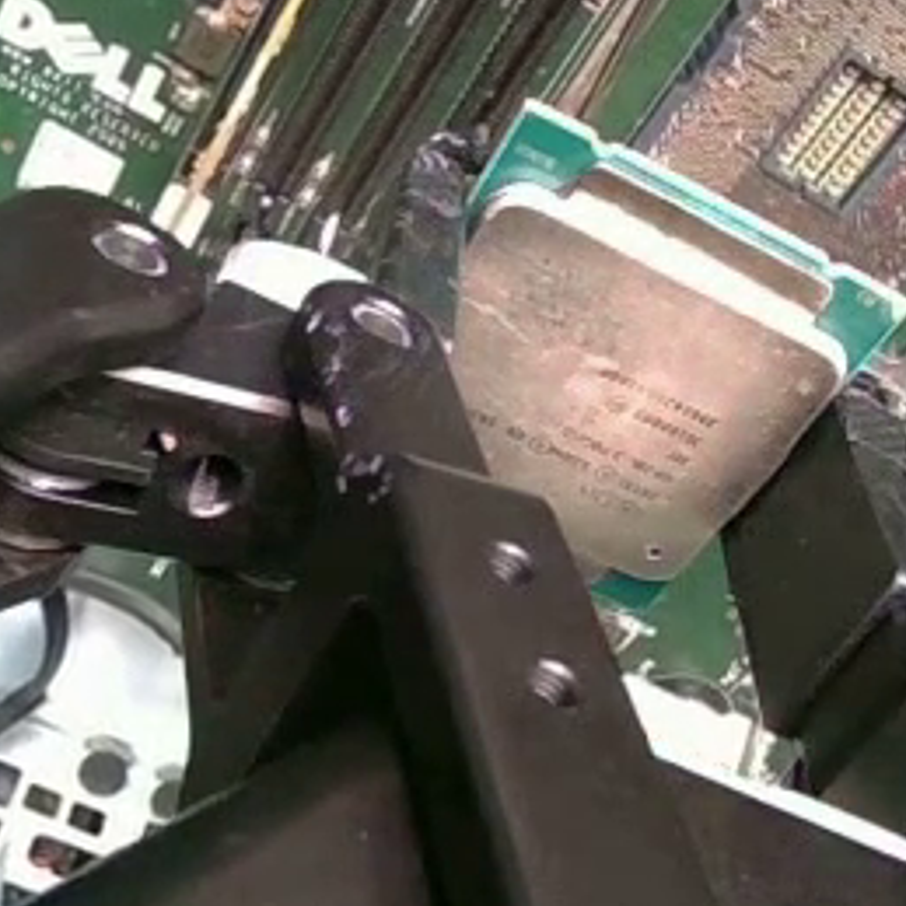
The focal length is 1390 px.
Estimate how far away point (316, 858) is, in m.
0.07
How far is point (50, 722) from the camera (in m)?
0.29
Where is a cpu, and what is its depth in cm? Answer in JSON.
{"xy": [641, 379], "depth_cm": 14.3}
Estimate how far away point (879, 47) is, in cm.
19.5
